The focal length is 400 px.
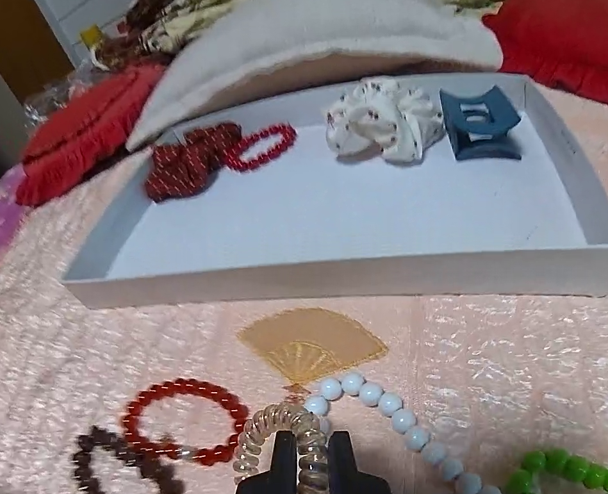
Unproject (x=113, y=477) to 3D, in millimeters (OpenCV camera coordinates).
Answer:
(-96, 108, 154)

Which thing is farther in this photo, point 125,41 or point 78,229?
point 125,41

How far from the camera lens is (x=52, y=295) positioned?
0.298 meters

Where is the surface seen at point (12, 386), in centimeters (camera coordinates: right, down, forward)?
(-22.9, 9.2, 23.2)

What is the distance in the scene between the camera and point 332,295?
0.193 meters

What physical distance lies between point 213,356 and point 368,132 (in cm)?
17.1

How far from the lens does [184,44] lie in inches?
30.80

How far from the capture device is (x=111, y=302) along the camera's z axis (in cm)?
24.4

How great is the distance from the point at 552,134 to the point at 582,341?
0.528ft

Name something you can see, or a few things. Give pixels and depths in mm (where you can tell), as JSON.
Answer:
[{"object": "white bead strand", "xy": [418, 443]}, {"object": "white patterned scrunchie", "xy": [383, 123], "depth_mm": 241}, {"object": "clear spiral hair tie", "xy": [312, 455]}, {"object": "white tray", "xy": [345, 280], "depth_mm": 182}, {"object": "small red bracelet", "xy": [261, 148]}, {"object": "red bead bracelet", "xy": [184, 421]}]

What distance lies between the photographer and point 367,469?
0.424 feet

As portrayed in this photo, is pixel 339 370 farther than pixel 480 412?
Yes

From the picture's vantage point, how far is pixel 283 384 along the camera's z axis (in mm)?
168

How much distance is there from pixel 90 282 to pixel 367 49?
30.4 centimetres

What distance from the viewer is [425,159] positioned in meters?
0.260

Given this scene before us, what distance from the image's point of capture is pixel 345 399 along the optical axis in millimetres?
154

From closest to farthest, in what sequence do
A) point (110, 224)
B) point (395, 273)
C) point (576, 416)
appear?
point (576, 416), point (395, 273), point (110, 224)

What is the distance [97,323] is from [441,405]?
22.6 cm
